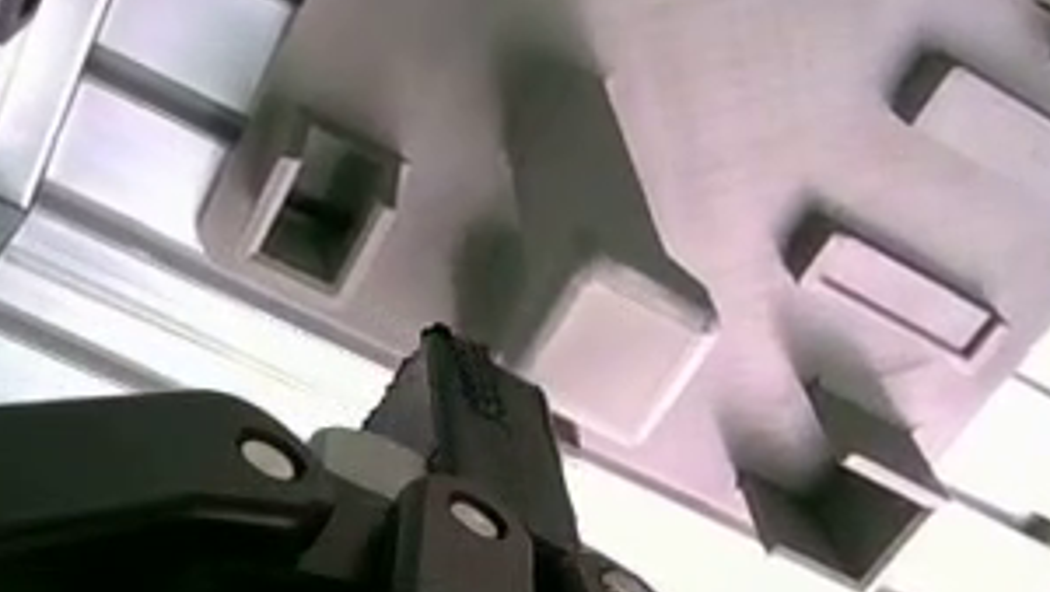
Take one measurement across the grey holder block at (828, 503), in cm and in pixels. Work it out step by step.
Actual size: about 4.6 cm
Edge pixels: (786, 554), (894, 425)
Apparent size = sqrt((894 - 786)^2 + (554 - 425)^2) = 168 px
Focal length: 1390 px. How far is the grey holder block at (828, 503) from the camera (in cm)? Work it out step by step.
Distance = focal length * actual size / apparent size = 1390 * 4.6 / 168 = 38.1 cm
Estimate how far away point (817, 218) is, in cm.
36.1
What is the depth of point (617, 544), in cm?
42.7
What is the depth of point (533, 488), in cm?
14.4
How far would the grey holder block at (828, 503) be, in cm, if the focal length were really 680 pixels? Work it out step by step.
Distance = focal length * actual size / apparent size = 680 * 4.6 / 168 = 18.6 cm
